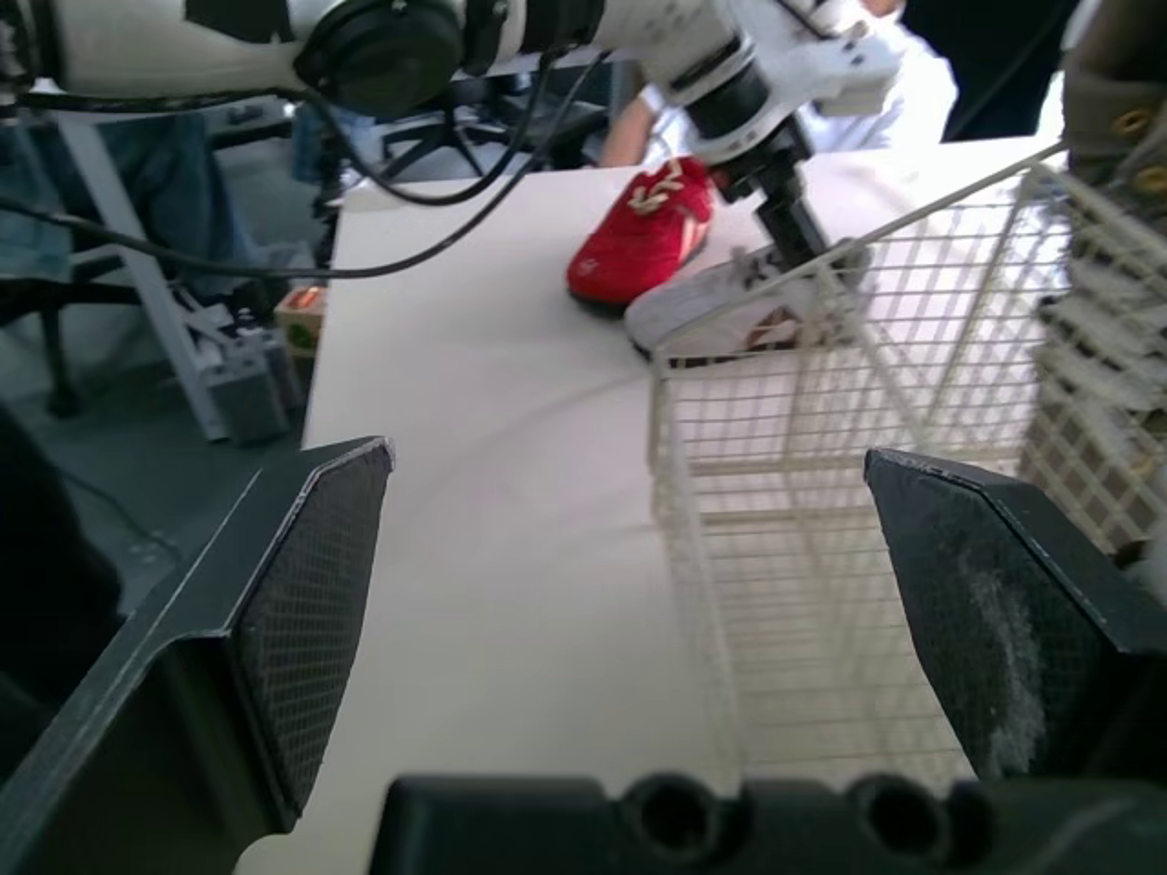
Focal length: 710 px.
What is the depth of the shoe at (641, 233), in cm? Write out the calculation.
True span ≈ 6.9 cm
Edge pixels: (610, 210), (683, 264)
Apparent span = √((683 - 610)² + (264 - 210)²) = 91 px
Depth = focal length × true span / apparent span = 710 × 6.9 / 91 = 53.8 cm
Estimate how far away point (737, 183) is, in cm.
42.0
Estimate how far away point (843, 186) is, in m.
0.627
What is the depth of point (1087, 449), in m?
0.252
